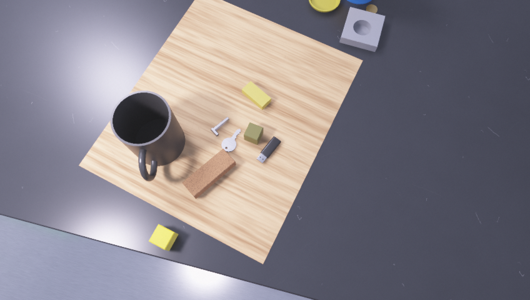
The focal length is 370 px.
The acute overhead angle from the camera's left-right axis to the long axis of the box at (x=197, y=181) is 42 degrees.
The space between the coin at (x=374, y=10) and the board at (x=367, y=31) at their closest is 0.3 inches.
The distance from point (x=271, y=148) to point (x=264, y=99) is 3.3 inches.
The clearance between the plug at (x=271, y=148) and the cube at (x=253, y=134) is 0.5 inches.
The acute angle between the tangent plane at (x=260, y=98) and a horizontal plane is 0 degrees.
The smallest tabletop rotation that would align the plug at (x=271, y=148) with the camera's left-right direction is 52 degrees.
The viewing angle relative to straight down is 19 degrees.
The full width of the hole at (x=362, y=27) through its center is 1.3 inches.
